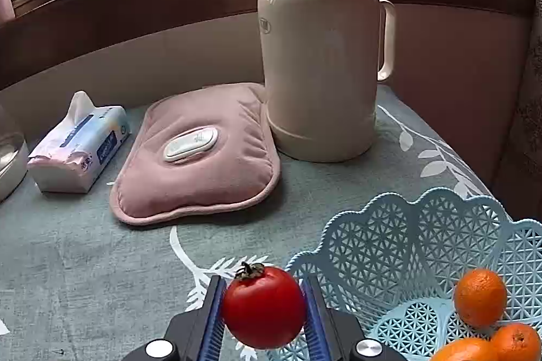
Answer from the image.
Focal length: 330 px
Jaw opening for the tomato located at <263, 308>? No need to be exact.
The span of the tomato located at <263, 308> from edge to edge is 3 centimeters.
